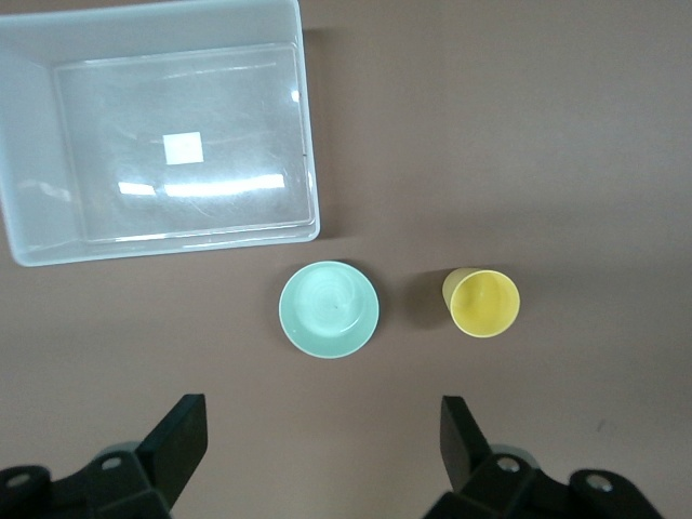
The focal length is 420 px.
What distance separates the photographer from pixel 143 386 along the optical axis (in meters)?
0.556

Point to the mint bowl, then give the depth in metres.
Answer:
[328, 309], 0.542 metres

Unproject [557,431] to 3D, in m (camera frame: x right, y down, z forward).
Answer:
(0.288, 0.233, 0.576)

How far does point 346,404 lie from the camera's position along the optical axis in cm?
56.6

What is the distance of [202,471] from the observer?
57.8 centimetres

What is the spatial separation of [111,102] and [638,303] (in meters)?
0.713

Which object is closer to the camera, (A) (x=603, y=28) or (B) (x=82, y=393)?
(A) (x=603, y=28)

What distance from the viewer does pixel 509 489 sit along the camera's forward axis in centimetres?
9.6

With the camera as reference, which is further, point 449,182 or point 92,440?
point 92,440

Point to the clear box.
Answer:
(34,233)

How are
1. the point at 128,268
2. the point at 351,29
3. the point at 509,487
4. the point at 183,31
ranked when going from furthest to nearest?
the point at 128,268
the point at 351,29
the point at 183,31
the point at 509,487

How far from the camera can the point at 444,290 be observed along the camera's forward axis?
0.524m

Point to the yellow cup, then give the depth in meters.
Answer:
(482, 303), 0.529 meters

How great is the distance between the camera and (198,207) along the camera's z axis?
1.712 ft

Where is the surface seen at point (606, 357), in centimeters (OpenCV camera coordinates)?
(34.6, 12.6, 56.0)

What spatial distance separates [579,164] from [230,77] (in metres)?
0.440

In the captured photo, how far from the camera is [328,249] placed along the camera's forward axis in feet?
1.750

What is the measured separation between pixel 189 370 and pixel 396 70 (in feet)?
1.516

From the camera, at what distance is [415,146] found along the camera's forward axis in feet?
1.686

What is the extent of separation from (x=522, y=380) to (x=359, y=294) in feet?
0.827
